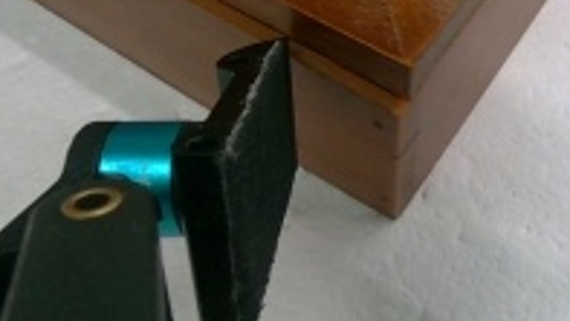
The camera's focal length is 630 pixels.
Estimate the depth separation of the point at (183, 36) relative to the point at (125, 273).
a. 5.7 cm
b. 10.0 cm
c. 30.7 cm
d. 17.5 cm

a

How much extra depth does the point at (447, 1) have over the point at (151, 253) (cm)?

2.3 cm.

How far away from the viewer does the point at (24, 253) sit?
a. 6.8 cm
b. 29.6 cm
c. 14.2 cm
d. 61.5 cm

a

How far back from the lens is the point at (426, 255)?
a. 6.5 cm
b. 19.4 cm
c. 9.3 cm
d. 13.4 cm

d

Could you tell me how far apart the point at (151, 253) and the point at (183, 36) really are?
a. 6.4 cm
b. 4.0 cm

a

